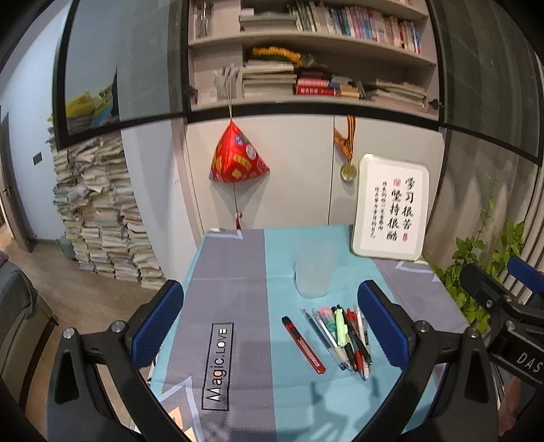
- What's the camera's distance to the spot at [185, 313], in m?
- 0.339 metres.
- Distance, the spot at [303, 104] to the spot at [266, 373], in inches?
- 28.8 inches.
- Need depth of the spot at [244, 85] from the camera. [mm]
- 627 millimetres.
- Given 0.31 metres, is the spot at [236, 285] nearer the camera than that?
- No.
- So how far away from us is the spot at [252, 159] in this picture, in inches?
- 24.1 inches.
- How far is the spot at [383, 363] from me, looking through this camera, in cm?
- 23.4 centimetres.
